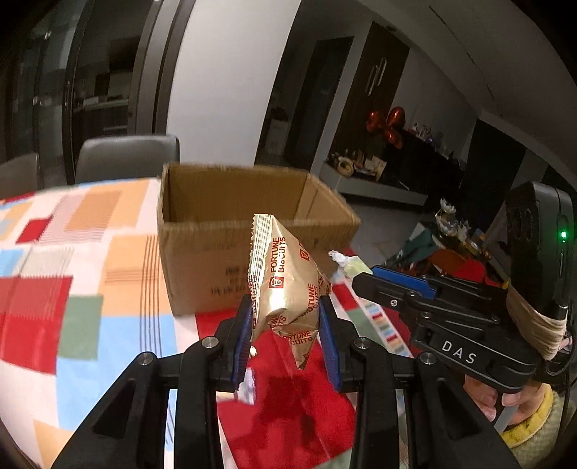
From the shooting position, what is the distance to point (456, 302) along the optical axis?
13.2 cm

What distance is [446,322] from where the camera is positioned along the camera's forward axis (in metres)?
0.09

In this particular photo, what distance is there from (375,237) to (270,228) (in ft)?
7.30

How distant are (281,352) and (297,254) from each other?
0.657ft

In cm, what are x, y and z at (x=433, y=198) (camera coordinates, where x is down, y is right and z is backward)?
(-82.8, 261.2, -323.2)

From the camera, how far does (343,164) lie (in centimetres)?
219.6

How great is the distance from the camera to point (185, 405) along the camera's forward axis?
1.84 inches

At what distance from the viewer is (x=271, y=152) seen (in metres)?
3.41

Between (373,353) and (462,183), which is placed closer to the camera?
(373,353)

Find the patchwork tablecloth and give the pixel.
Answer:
(90, 296)

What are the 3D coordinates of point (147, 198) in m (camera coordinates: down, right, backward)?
(-0.111, -0.329, -0.445)

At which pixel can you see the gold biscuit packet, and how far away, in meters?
(285, 274), 0.105 meters

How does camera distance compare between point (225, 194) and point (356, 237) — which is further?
point (356, 237)

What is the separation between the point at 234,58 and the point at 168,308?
129.6cm

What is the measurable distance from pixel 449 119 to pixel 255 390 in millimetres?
4262

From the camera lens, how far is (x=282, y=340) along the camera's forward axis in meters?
0.28

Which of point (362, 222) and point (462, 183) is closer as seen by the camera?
point (362, 222)

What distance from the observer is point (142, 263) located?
0.31 meters

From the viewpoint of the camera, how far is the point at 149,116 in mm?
1000
